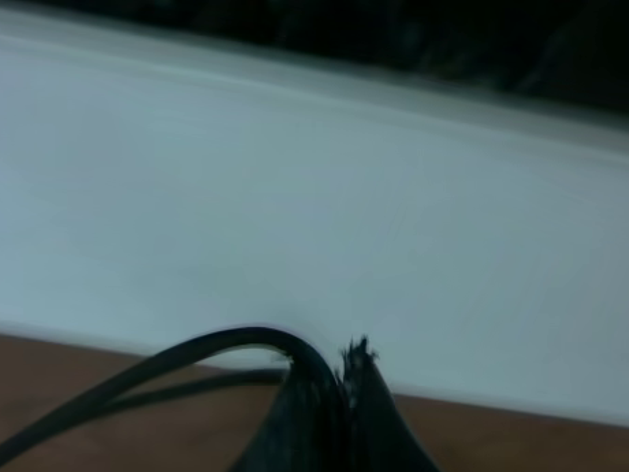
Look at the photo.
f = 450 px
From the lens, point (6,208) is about 46.7cm away.
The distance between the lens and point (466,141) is 41.4cm.
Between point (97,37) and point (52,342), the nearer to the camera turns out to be point (97,37).
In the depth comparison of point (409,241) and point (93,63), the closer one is point (93,63).
